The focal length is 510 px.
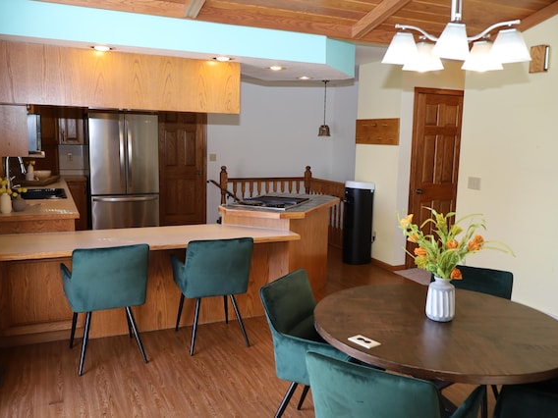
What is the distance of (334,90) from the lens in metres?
8.56

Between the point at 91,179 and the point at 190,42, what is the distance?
146 inches

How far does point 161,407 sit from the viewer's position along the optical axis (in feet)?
9.67

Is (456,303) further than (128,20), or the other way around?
(128,20)

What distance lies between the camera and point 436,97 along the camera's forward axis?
5.94 m

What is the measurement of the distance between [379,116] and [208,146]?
2.90m

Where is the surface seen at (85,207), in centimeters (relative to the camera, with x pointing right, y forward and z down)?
(-260, 696, -2)

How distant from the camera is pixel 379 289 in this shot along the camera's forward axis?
2789mm

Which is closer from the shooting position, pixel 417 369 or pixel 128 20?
pixel 417 369

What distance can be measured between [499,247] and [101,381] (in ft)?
11.1

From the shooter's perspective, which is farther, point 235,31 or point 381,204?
point 381,204

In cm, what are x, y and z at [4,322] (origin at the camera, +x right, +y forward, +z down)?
(-193, 365, 80)

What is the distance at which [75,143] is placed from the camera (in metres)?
7.15

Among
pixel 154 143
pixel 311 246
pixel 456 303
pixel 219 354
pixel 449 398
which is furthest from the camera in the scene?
pixel 154 143

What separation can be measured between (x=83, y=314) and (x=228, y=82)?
2064 millimetres

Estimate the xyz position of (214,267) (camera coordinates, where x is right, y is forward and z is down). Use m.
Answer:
(-0.44, 3.51, 0.40)

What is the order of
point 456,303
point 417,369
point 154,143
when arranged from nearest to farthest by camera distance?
point 417,369 → point 456,303 → point 154,143

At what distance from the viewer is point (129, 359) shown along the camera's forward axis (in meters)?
3.55

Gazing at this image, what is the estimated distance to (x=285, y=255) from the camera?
14.3 ft

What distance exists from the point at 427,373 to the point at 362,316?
0.56m

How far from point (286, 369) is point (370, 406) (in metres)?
0.80

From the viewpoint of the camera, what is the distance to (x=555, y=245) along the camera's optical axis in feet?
13.0

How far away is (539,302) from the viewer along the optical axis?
4139 mm
